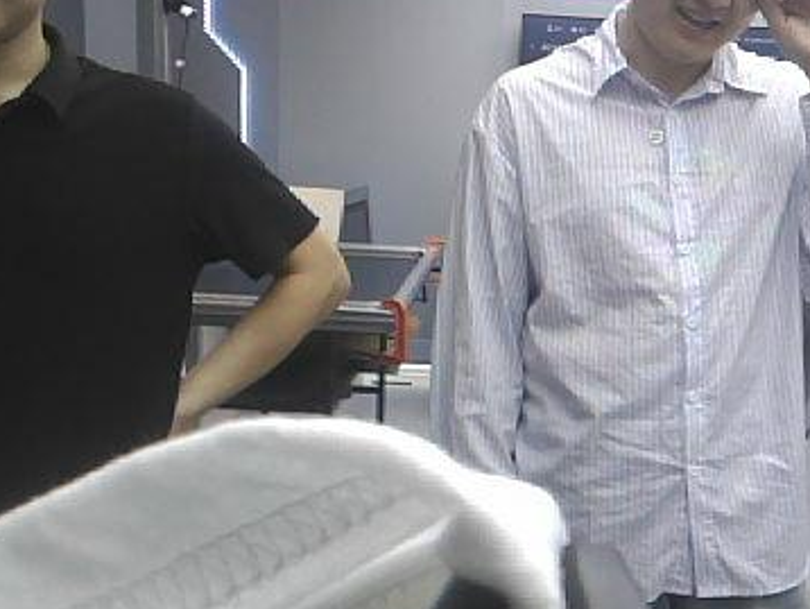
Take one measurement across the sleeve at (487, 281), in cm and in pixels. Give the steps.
Physical span ≈ 8.0 cm
Edge pixels: (443, 278), (531, 285)
Span in pixels = √((531 − 443)² + (285 − 278)²) = 88 px
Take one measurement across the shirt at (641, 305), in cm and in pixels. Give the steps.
Physical span ≈ 35.4 cm
Edge pixels: (449, 240), (800, 359)
Span in pixels = √((800 − 449)² + (359 − 240)²) = 371 px
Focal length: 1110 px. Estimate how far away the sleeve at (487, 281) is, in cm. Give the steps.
Distance = focal length × physical span / span in pixels = 1110 × 8.0 / 88 = 100.9 cm
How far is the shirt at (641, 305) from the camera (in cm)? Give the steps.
Distance = focal length × physical span / span in pixels = 1110 × 35.4 / 371 = 105.9 cm
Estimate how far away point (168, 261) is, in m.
1.041
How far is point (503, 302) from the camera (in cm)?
99.6
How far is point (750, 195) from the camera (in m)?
0.988
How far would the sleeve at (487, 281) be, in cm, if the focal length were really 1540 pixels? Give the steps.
Distance = focal length × physical span / span in pixels = 1540 × 8.0 / 88 = 140.0 cm
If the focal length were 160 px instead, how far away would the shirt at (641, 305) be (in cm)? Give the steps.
Distance = focal length × physical span / span in pixels = 160 × 35.4 / 371 = 15.3 cm
